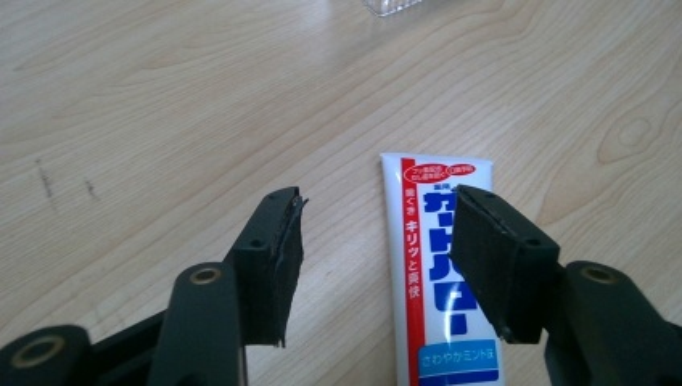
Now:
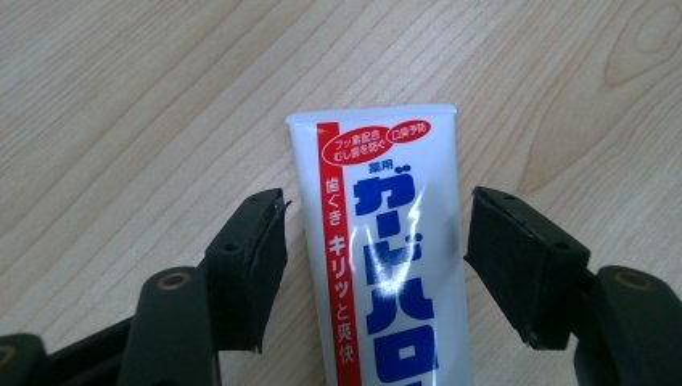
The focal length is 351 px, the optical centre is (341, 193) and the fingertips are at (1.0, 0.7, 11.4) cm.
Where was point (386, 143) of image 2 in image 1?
[446, 174]
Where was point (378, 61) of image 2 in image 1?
[441, 130]
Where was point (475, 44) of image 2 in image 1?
[506, 127]
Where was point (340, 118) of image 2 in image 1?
[416, 157]
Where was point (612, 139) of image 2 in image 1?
[605, 197]
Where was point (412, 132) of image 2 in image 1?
[463, 170]
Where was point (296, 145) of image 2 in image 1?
[385, 169]
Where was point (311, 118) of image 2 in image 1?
[396, 155]
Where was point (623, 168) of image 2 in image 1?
[614, 217]
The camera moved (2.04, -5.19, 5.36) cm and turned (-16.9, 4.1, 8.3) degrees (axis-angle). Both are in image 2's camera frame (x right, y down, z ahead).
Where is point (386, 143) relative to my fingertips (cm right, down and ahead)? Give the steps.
In image 1: (446, 174)
Lens distortion: small
Without the rotation = (446, 174) rotated by (16.9, -4.1, -8.3) degrees = (413, 53)
Disparity in y = 53 − 143 = -90 px
Pixels from centre = 53 − 193 = -140 px
Depth = (focal length × move down − pixels from centre × move ahead) ÷ disparity = (351 × (-5.19) − (-140) × 5.36) ÷ (-90) = (-1821.69 − (-750.4)) ÷ (-90) = -1071.29 ÷ (-90) = 11.9 cm
Right of the camera = (x − centre x) × depth ÷ focal length = (386 − 341) × 11.9 ÷ 351 = 1.5 cm
Down from the camera = (y − centre y) × depth ÷ focal length = (143 − 193) × 11.9 ÷ 351 = -1.7 cm
Offset = (right, down, depth) − fingertips = (1.5, -1.7, 11.9) − (1.0, 0.7, 11.4) = (0.5, -2.4, 0.5) cm
Is that point where the fingertips would close? no
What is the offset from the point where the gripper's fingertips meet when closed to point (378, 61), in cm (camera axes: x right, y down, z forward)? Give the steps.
In image 1: (441, 130)
Lens distortion: small
Without the rotation = (441, 130) rotated by (16.9, -4.1, -8.3) degrees = (405, 2)
Disparity in y = 2 − 61 = -59 px
Pixels from centre = 2 − 193 = -191 px
Depth = (focal length × move down − pixels from centre × move ahead) ÷ disparity = (351 × (-5.19) − (-191) × 5.36) ÷ (-59) = (-1821.69 − (-1023.76)) ÷ (-59) = -797.93 ÷ (-59) = 13.5 cm
Right of the camera = (x − centre x) × depth ÷ focal length = (378 − 341) × 13.5 ÷ 351 = 1.4 cm
Down from the camera = (y − centre y) × depth ÷ focal length = (61 − 193) × 13.5 ÷ 351 = -5.1 cm
Offset = (right, down, depth) − fingertips = (1.4, -5.1, 13.5) − (1.0, 0.7, 11.4) = (0.4, -5.8, 2.1) cm
Is that point where the fingertips would close? no
